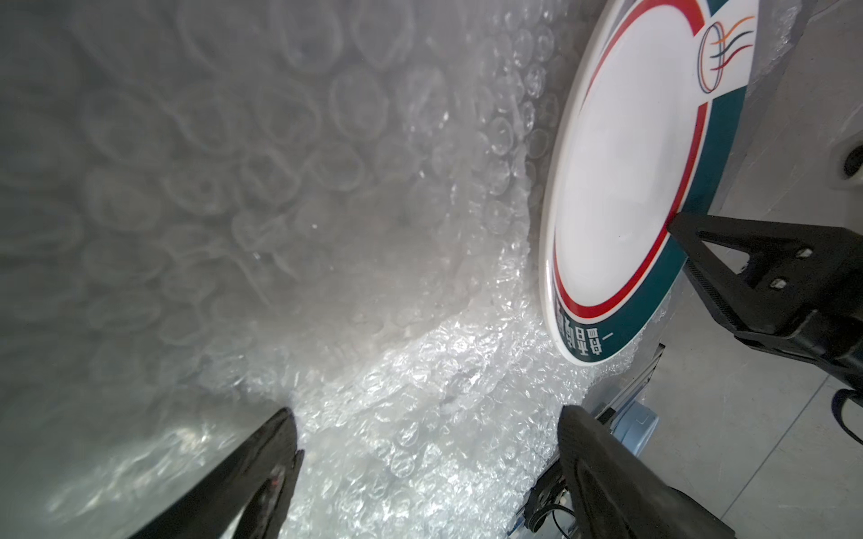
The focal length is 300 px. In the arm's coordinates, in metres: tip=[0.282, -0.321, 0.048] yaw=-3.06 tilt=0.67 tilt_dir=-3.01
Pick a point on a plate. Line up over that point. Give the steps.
Plate: at (654, 103)
Going straight down, the gripper lands at: (387, 381)
Error right in the image ≈ 0.161 m
Error up in the image ≈ 0.089 m
Image right, in the arm's axes = (cos(yaw), sin(yaw)) = (cos(-3.06), sin(-3.06)) = (-0.997, -0.082)
Image up, in the arm's axes = (-sin(yaw), cos(yaw)) = (0.082, -0.997)
Move = error right × image right + error up × image up = 0.161 × (-0.997, -0.082) + 0.089 × (0.082, -0.997) = (-0.153, -0.102) m
New position = tip + move = (0.282, -0.321) + (-0.153, -0.102) = (0.129, -0.423) m
Distance to move = √((-0.153)² + (-0.102)²) = 0.184 m
Already lined up (within 0.02 m)? 0.184 ≥ 0.02, so no
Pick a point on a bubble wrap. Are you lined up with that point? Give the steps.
Bubble wrap: at (274, 171)
Going straight down, the gripper lands at: (387, 381)
Error right in the image ≈ -0.024 m
Error up in the image ≈ 0.075 m
Image right, in the arm's axes = (cos(yaw), sin(yaw)) = (cos(-3.06), sin(-3.06)) = (-0.997, -0.082)
Image up, in the arm's axes = (-sin(yaw), cos(yaw)) = (0.082, -0.997)
Move = error right × image right + error up × image up = -0.024 × (-0.997, -0.082) + 0.075 × (0.082, -0.997) = (0.030, -0.073) m
New position = tip + move = (0.282, -0.321) + (0.030, -0.073) = (0.312, -0.394) m
Distance to move = √(0.030² + (-0.073)²) = 0.079 m
Lined up (within 0.02 m)? 0.079 ≥ 0.02, so no
